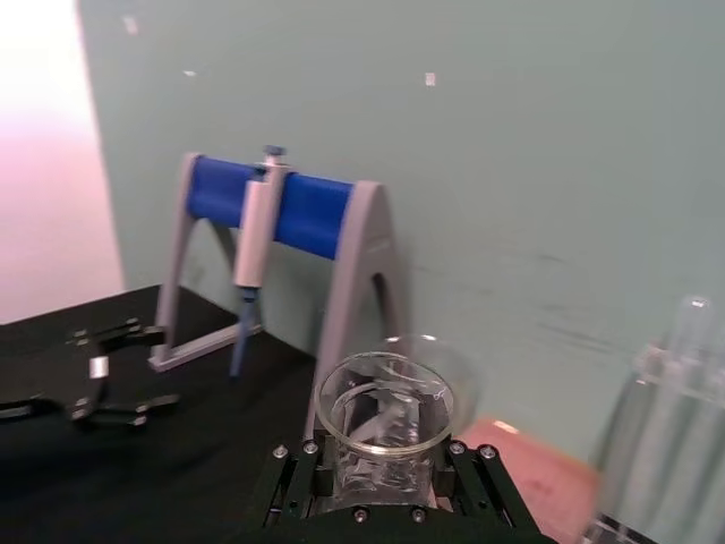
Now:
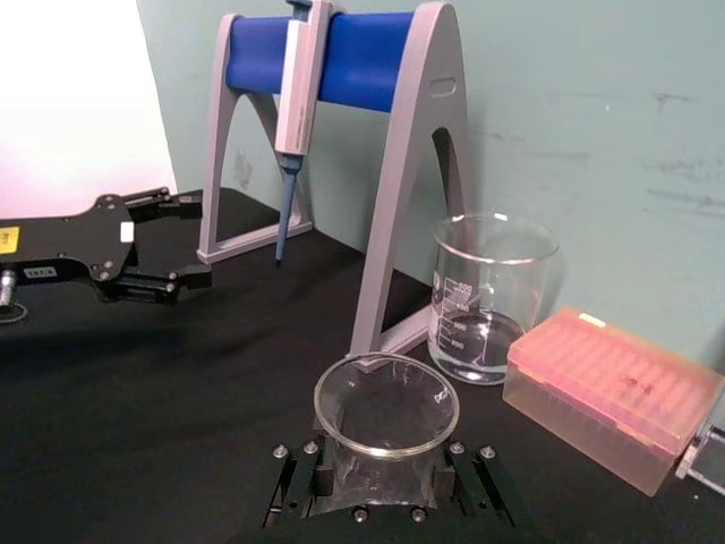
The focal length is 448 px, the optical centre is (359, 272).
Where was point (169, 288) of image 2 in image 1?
[140, 421]
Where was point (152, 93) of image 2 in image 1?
[103, 190]
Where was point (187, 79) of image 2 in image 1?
[141, 183]
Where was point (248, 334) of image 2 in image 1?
[205, 447]
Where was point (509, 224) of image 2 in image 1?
[436, 343]
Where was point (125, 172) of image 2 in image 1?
[69, 264]
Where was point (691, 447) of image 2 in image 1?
[585, 539]
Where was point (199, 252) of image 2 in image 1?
[153, 360]
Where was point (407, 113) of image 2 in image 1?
[350, 263]
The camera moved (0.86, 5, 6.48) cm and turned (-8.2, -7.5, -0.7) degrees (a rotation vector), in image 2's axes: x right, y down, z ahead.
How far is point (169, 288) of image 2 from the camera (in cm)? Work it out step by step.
Same point in image 1: (140, 421)
Lens distortion: small
Corrected for the turn = (140, 421) rotated by (8.2, 7.5, 0.7) degrees = (214, 345)
Disparity in y = 345 - 288 = 57 px
Pixels from centre = 345 - 272 = 73 px
Depth = (focal length · move down - pixels from centre · move ahead) / disparity = (448 · 5 - 73 · 6.48) / 57 = (2240 - 473.04) / 57 = 1766.96 / 57 = 31.0 cm
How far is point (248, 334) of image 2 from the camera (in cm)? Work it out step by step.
Same point in image 1: (205, 447)
Lens distortion: small
Corrected for the turn = (205, 447) rotated by (8.2, 7.5, 0.7) degrees = (272, 371)
Disparity in y = 371 - 334 = 37 px
Pixels from centre = 371 - 272 = 99 px
Depth = (focal length · move down - pixels from centre · move ahead) / disparity = (448 · 5 - 99 · 6.48) / 37 = (2240 - 641.52) / 37 = 1598.48 / 37 = 43.2 cm
